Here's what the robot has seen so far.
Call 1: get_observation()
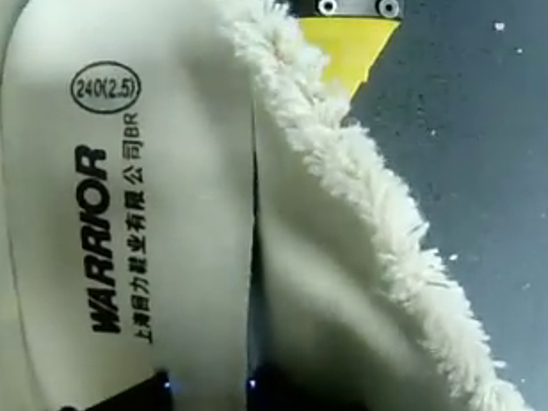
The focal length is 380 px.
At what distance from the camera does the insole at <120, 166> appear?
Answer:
About 7.9cm.
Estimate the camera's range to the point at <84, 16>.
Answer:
About 7.1cm.
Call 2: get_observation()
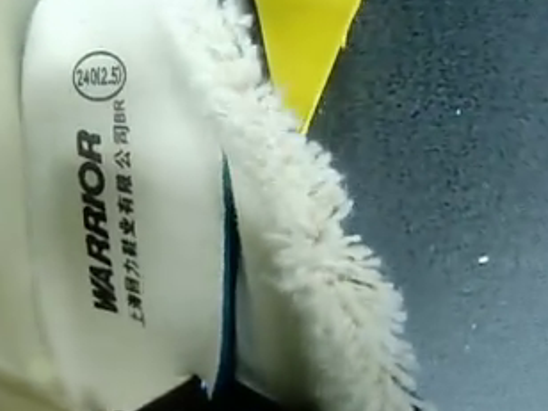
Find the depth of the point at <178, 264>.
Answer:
About 8.1cm.
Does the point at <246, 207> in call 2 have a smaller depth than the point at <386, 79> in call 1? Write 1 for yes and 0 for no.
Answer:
1
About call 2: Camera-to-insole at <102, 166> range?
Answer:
About 7.8cm.
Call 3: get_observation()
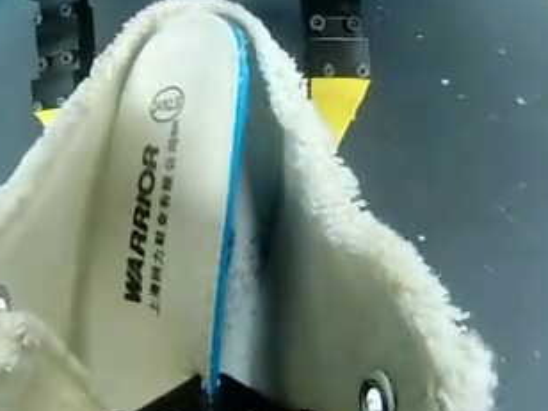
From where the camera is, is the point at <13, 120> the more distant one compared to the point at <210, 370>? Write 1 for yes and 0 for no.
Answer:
1
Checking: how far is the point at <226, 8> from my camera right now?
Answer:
About 11.8cm.
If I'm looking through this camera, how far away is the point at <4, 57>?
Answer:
About 17.5cm.
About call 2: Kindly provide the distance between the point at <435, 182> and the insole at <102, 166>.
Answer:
About 7.8cm.
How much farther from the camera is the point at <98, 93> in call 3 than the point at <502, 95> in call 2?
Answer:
3.2cm.
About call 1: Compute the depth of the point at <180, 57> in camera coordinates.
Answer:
About 7.3cm.
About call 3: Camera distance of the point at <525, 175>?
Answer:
About 15.1cm.
